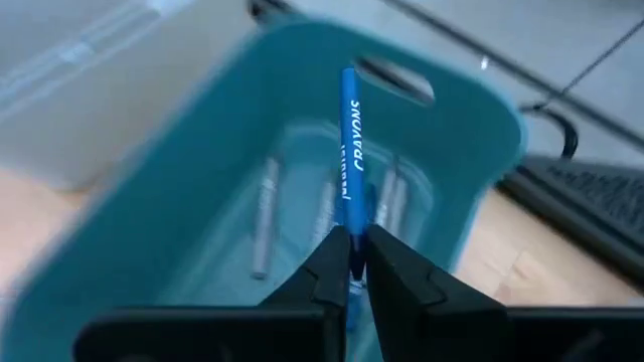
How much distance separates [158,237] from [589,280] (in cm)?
25.0

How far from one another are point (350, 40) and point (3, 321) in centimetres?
18.2

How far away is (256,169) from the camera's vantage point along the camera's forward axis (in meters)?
0.214

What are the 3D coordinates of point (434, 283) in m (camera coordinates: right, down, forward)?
(0.023, 0.021, 0.066)

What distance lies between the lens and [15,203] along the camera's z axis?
212 millimetres

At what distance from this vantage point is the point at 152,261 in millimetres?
160

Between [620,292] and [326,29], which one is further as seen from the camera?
[620,292]

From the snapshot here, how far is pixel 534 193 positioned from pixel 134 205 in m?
0.228

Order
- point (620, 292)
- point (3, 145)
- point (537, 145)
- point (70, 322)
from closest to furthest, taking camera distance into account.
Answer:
point (70, 322) → point (3, 145) → point (620, 292) → point (537, 145)

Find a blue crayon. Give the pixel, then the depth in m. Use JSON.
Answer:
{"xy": [349, 141], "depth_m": 0.116}

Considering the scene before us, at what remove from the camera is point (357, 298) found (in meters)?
0.182

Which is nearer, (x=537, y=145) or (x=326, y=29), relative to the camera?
(x=326, y=29)

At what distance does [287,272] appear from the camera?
19.4cm

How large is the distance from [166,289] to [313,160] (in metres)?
0.119

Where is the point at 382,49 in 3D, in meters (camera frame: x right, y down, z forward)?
(0.031, -0.070, 0.170)

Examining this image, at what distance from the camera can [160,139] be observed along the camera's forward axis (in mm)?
136

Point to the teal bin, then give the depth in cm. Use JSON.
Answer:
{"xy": [201, 201], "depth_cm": 17.7}

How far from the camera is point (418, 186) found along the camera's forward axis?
21.7 centimetres

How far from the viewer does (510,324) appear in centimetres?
3.5
